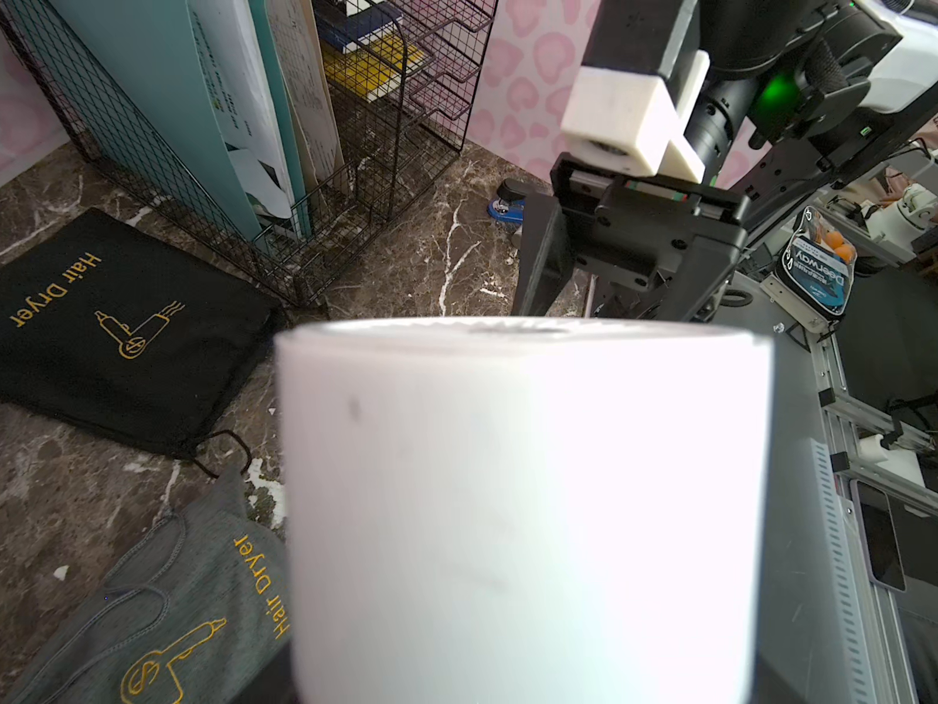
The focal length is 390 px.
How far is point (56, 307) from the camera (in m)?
0.389
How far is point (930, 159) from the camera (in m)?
0.602
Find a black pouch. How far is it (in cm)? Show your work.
Location: (122, 338)
Opposite edges: (67, 421), (156, 239)
Span in the image = √((156 − 67)² + (421 − 239)²) = 203 px
Actual span ≈ 20.1 cm
Distance = focal length × actual span ÷ span in the image = 390 × 20.1 ÷ 203 = 38.6 cm
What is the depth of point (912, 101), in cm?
33.4
